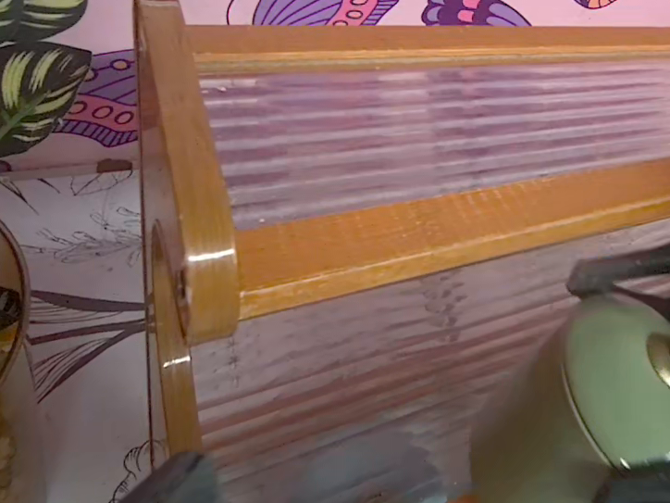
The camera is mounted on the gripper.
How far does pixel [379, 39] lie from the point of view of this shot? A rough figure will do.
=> Pixel [379, 39] sits about 23 cm away.
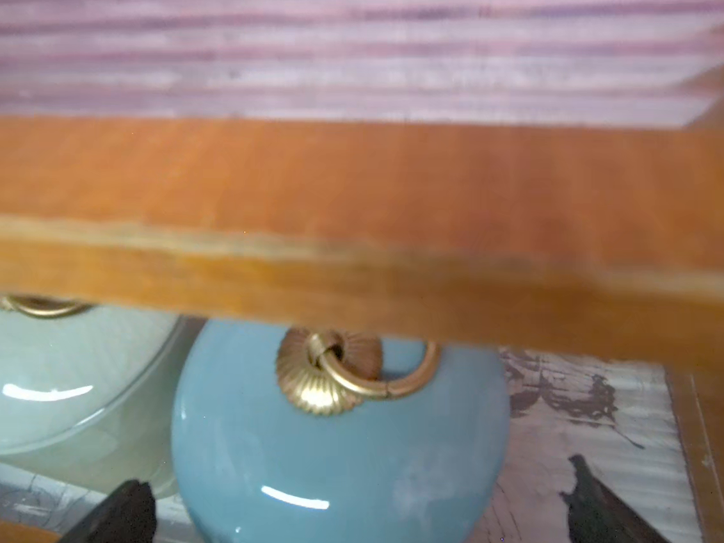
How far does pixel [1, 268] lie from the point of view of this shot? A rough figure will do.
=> Pixel [1, 268] sits about 5 cm away.
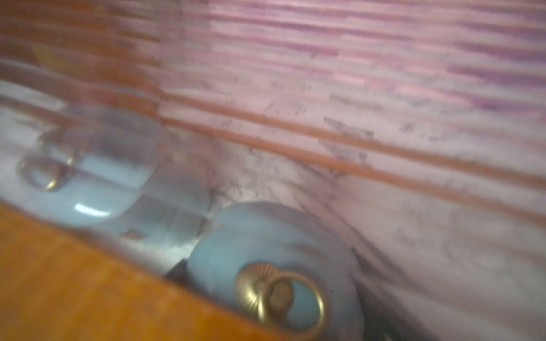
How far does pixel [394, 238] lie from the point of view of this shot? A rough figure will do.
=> Pixel [394, 238] sits about 17 cm away.
